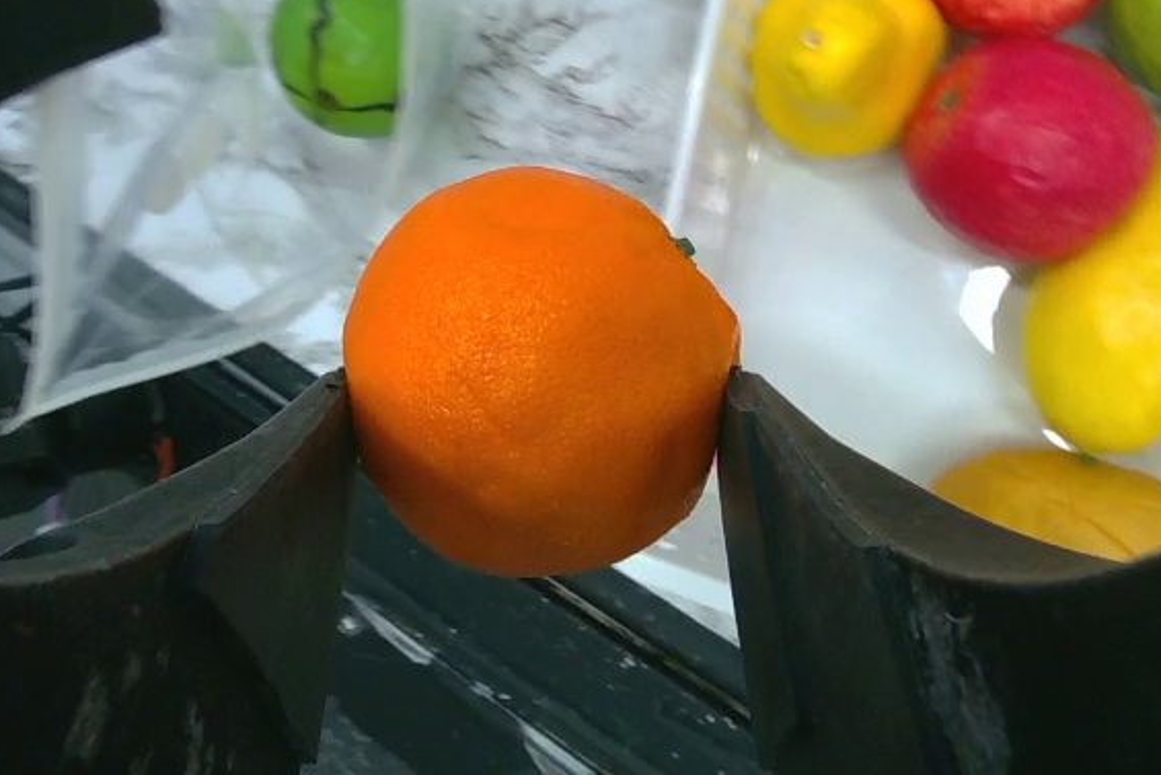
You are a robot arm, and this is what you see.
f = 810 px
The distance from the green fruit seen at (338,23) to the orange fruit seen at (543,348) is 270 mm.
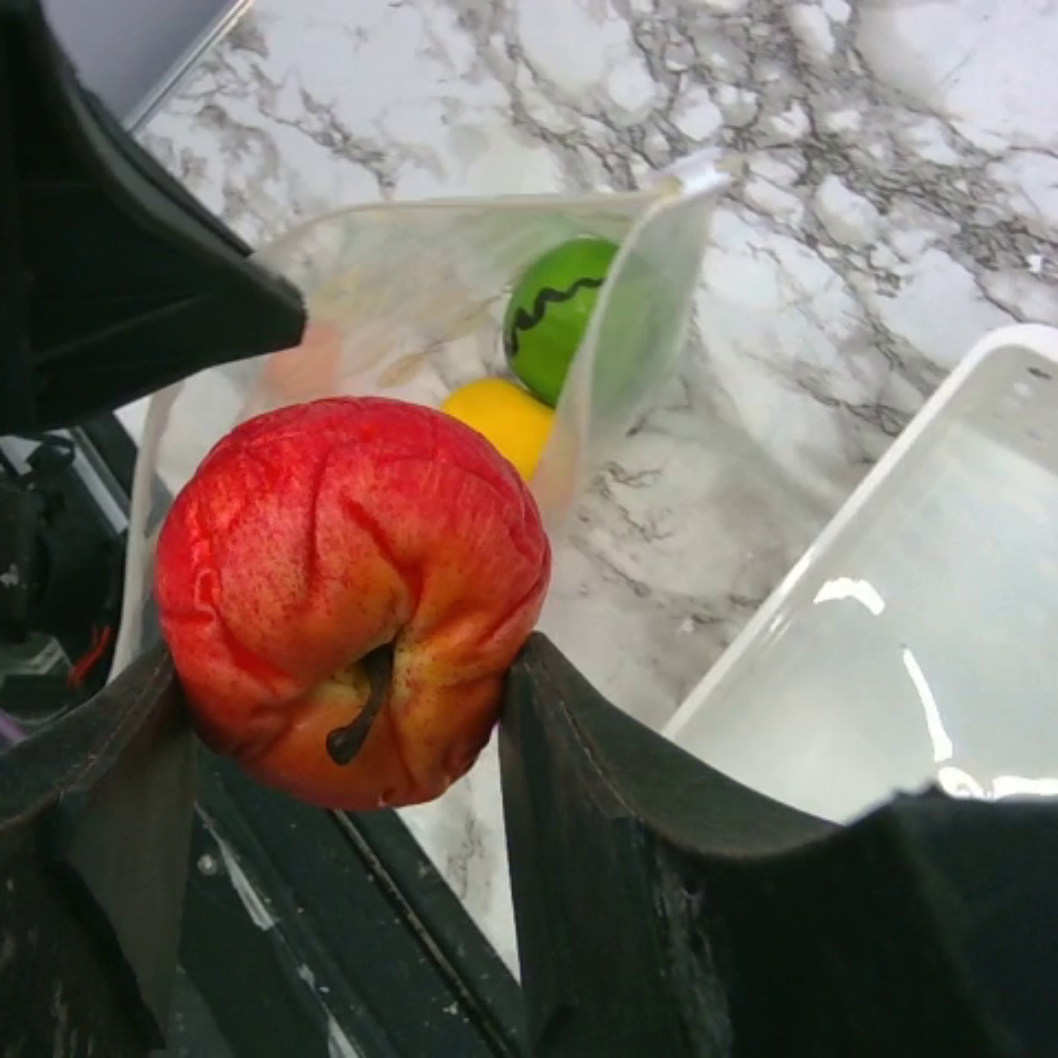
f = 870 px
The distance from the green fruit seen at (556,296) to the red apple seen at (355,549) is 268 mm.
